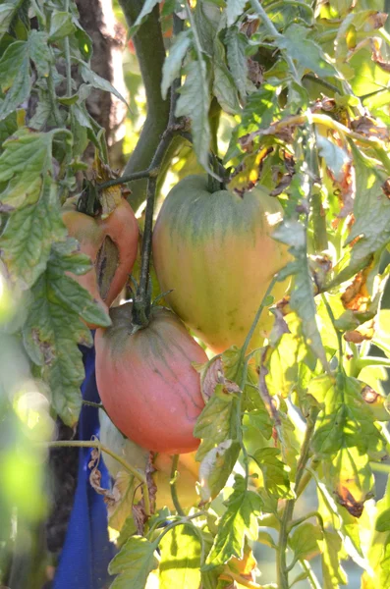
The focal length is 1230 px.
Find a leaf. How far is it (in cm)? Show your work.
Pixel: (61, 331)
Endpoints: (61, 244), (67, 423)
Size in the image = √((67 − 61)² + (423 − 244)²) = 179 px
True size ≈ 8.9 cm
Depth = focal length × true size / size in the image = 1230 × 8.9 / 179 = 61.2 cm
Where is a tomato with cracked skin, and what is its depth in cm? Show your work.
Pixel: (218, 260)
Endpoints: (204, 176), (232, 345)
Size in the image = √((232 − 204)² + (345 − 176)²) = 171 px
True size ≈ 9.7 cm
Depth = focal length × true size / size in the image = 1230 × 9.7 / 171 = 69.8 cm
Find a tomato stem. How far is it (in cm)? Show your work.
Pixel: (174, 485)
Endpoints: (173, 456), (179, 514)
Size in the image = √((179 − 173)² + (514 − 456)²) = 58 px
True size ≈ 3.6 cm
Depth = focal length × true size / size in the image = 1230 × 3.6 / 58 = 76.3 cm
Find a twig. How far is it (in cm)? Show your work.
Pixel: (291, 504)
Endpoints: (279, 588), (312, 407)
Size in the image = √((312 − 279)² + (588 − 407)²) = 184 px
True size ≈ 11.5 cm
Depth = focal length × true size / size in the image = 1230 × 11.5 / 184 = 76.9 cm
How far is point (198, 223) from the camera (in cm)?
69.5
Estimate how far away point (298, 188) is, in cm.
59.2
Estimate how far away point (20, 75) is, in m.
0.645
